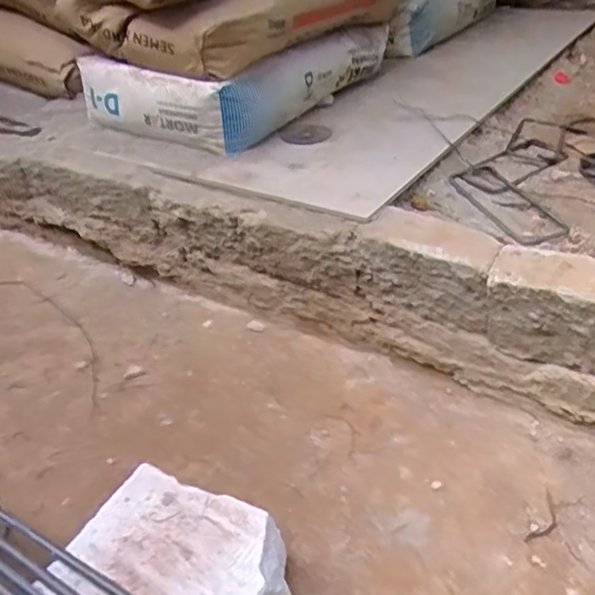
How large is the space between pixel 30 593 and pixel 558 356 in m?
0.588

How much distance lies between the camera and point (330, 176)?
35.88 inches

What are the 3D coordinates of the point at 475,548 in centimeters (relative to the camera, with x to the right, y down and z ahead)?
(17.9, 25.2, 61.7)

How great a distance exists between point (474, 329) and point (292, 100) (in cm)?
52.9

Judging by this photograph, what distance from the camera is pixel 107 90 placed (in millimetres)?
1017

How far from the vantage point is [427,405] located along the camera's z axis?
0.786m

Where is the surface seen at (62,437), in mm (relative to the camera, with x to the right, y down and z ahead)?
(-313, 186, 819)

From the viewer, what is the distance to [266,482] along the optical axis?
2.385 ft

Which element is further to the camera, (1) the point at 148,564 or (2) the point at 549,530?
(2) the point at 549,530

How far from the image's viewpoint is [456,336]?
30.08 inches

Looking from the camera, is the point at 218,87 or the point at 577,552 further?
the point at 218,87

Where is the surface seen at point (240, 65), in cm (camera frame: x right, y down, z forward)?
(-8.5, -34.5, 91.5)

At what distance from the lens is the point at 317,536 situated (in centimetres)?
65.2

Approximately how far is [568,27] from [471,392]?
1.118m

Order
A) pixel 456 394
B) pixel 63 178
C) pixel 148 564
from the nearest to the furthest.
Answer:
pixel 148 564
pixel 456 394
pixel 63 178

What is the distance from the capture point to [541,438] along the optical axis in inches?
28.22

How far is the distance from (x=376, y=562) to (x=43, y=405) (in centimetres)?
52.6

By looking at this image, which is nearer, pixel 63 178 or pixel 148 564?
pixel 148 564

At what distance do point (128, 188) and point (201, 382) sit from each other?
339mm

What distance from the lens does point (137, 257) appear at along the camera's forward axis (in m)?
1.089

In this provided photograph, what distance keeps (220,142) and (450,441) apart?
554mm

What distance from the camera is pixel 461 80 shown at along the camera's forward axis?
1208mm

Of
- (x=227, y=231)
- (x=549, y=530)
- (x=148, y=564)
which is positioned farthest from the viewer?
(x=227, y=231)
